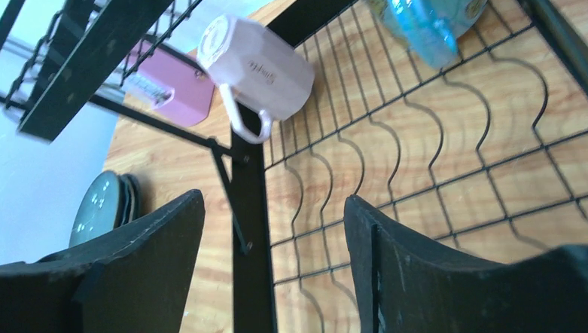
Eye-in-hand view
From where the picture was taken, the surface at (56, 38) is about 224 millimetres away.
When the surface at (325, 34) and the surface at (153, 284) are compared by distance to the camera, the closer is the surface at (153, 284).
Looking at the surface at (407, 301) and the surface at (76, 64), what sits nearer the lens is the surface at (407, 301).
Between the surface at (421, 99) and the surface at (539, 80), the nearer to the camera turns out to be the surface at (539, 80).
